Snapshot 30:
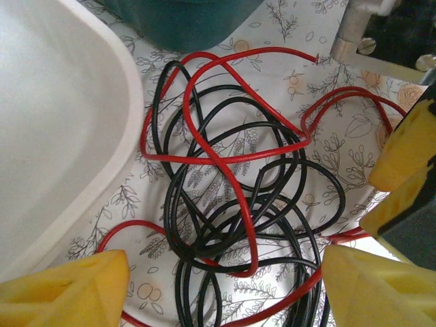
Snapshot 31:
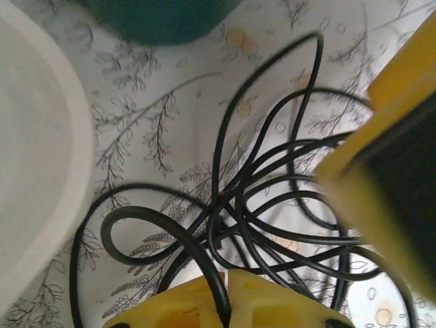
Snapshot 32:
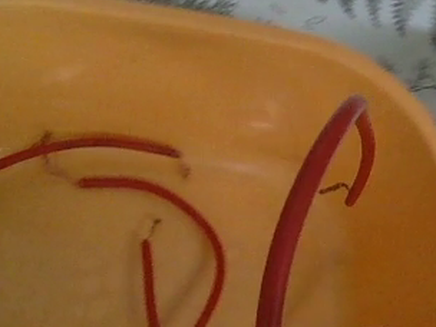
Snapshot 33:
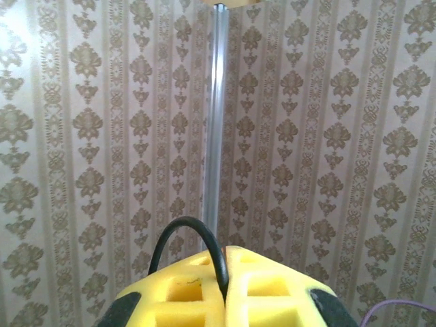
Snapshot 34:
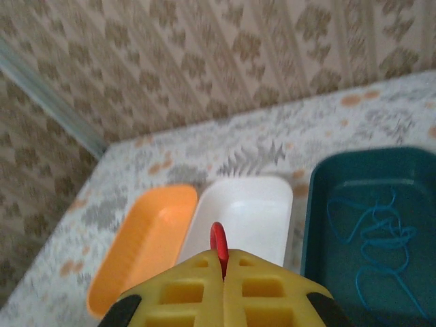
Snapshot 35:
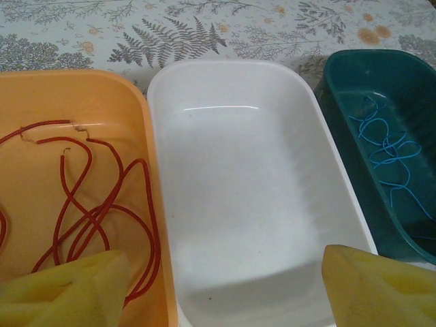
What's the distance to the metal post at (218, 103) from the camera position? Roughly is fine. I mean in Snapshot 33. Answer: It's about 89 cm away.
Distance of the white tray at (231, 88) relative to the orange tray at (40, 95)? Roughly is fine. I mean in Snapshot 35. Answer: About 18 cm.
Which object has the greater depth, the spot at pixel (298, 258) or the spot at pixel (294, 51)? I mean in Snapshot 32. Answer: The spot at pixel (298, 258) is the more distant one.
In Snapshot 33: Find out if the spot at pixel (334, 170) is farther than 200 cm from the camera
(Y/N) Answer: N
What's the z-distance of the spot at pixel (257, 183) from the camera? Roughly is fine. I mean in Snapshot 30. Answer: 15 cm, roughly.
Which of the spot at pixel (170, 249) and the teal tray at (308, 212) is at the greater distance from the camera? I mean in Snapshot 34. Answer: It would be the spot at pixel (170, 249).
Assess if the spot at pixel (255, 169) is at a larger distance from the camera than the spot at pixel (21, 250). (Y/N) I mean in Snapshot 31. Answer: Y
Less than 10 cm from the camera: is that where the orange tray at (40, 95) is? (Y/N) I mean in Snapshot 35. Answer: N
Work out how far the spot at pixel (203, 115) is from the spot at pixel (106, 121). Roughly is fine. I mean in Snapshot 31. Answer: ~5 cm
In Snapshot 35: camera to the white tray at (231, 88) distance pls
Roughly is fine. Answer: It's roughly 29 cm from the lens.
